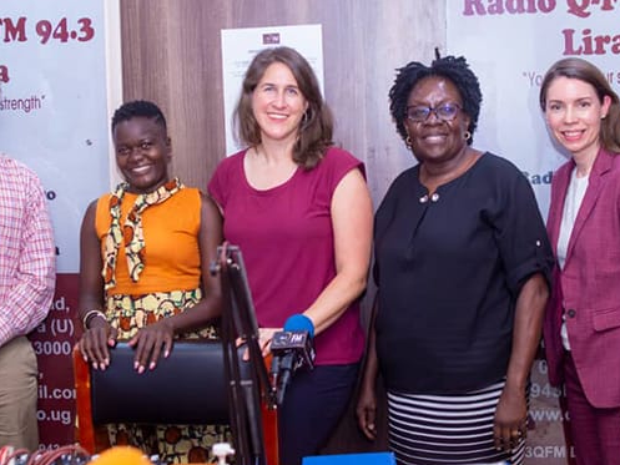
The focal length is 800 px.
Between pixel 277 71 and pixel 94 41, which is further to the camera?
pixel 94 41

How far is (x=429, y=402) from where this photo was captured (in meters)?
2.24

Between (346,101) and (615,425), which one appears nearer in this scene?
(615,425)

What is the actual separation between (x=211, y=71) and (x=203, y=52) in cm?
7

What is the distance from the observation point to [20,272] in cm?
270

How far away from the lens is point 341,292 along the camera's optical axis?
233 cm

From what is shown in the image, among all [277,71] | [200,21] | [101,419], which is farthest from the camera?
[200,21]

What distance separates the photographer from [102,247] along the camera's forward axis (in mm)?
2415

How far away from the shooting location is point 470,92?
234 centimetres

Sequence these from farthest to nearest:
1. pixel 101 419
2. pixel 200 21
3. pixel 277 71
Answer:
pixel 200 21 > pixel 277 71 > pixel 101 419

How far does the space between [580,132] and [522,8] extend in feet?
2.33

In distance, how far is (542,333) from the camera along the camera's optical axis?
7.98 feet

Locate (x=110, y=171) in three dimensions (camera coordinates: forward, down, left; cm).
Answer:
(300, -23, 76)

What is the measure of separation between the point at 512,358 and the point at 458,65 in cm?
85

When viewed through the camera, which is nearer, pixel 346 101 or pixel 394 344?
pixel 394 344

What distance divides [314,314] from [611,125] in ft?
3.36

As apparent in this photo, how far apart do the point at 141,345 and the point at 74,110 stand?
4.34 feet

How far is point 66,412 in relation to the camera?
10.1 feet

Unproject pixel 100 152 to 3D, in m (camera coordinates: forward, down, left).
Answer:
(3.00, -0.30, 0.80)

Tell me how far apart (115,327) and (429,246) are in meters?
0.95

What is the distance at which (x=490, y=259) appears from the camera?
87.5 inches

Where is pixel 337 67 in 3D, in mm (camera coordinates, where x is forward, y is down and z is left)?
(2892, -599, -99)

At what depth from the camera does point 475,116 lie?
93.5 inches
